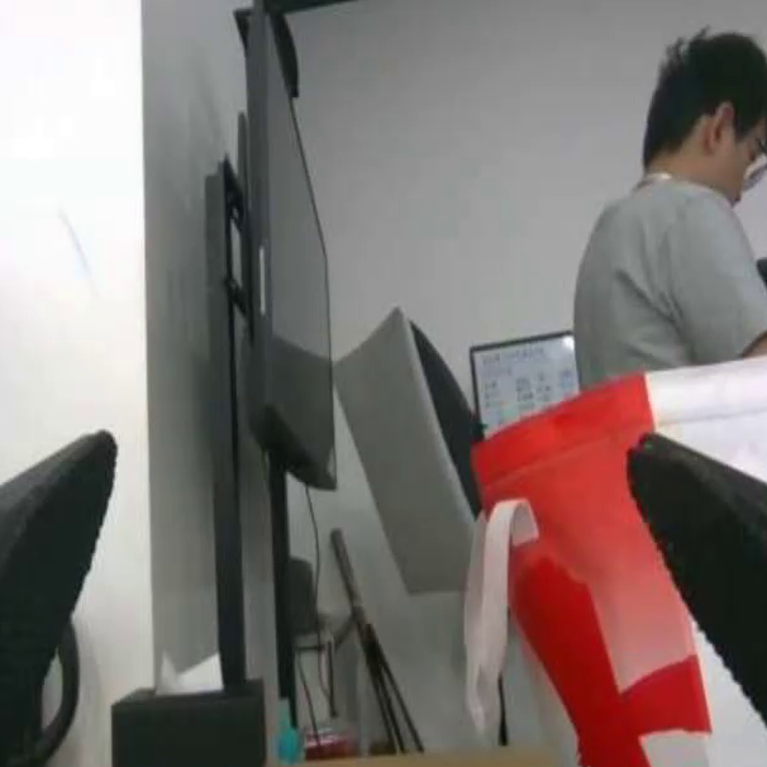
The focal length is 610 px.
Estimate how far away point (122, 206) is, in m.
1.083
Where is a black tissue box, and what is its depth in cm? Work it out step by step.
Position in the image: (198, 741)
Edge pixels: (111, 745), (265, 732)
Span in pixels = √((265 - 111)² + (745 - 732)²) = 155 px
Real span ≈ 21.2 cm
Depth = focal length × real span / span in pixels = 610 × 21.2 / 155 = 83.4 cm
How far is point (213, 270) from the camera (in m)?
1.187
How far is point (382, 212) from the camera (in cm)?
362.9
